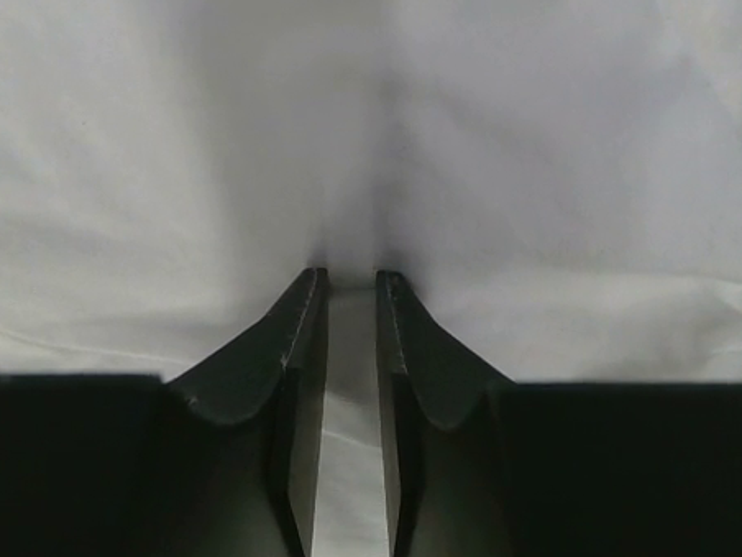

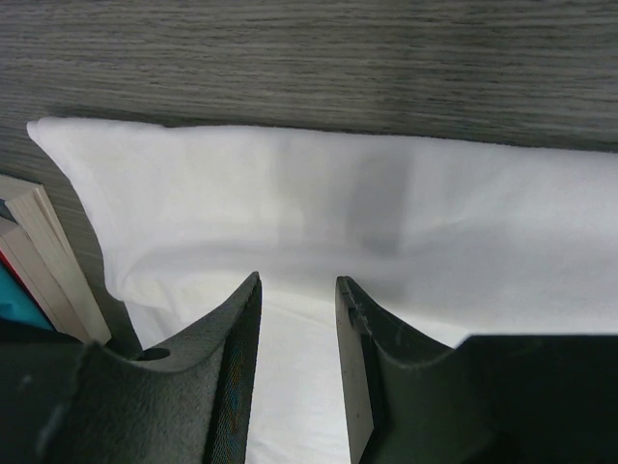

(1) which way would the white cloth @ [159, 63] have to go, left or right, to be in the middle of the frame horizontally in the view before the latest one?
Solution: right
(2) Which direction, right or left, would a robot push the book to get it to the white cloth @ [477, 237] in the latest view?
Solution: right
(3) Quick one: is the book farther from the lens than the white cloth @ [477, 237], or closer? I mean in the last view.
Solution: farther
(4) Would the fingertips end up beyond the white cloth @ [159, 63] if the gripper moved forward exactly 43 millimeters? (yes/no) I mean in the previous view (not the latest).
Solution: Yes
